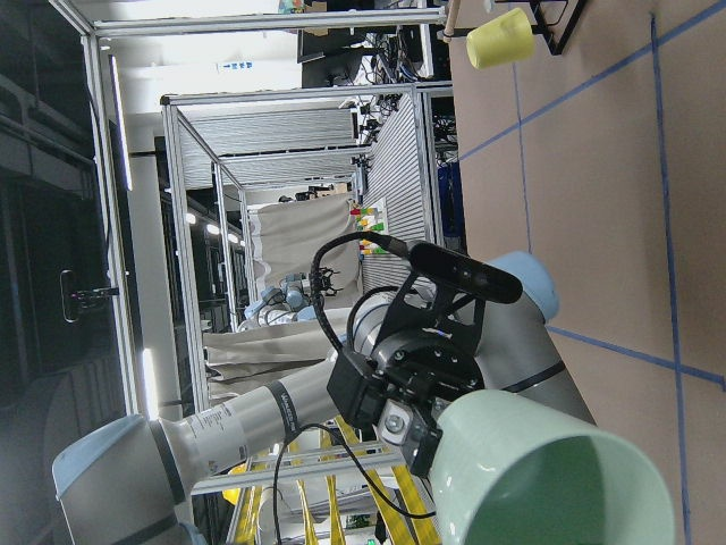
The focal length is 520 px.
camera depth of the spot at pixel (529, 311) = 17 in.
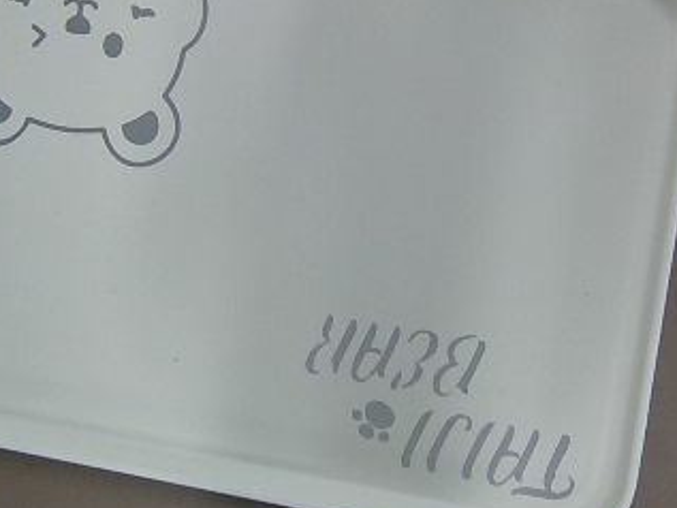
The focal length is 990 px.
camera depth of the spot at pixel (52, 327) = 16 in.
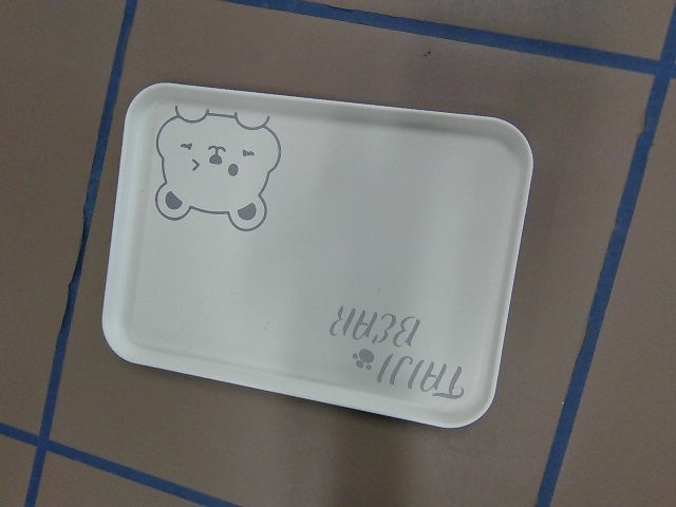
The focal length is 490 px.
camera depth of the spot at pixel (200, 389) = 15 in.
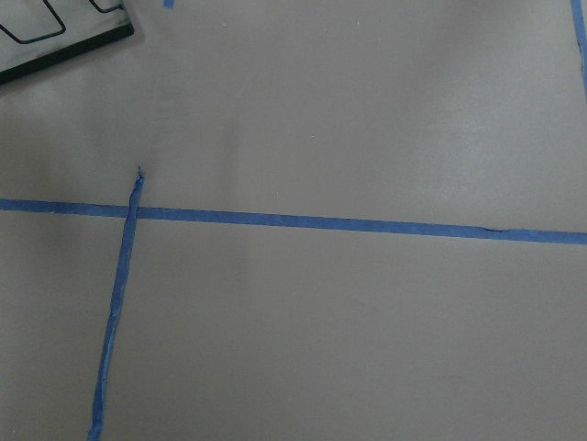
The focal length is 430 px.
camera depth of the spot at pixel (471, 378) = 13 in.
